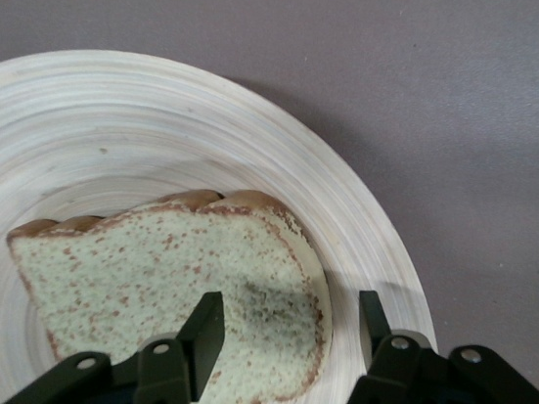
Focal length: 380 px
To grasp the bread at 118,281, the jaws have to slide left.
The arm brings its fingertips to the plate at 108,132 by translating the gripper 8.4 cm left, 7.6 cm up and 1.8 cm forward.
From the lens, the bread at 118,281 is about 17.5 cm away.
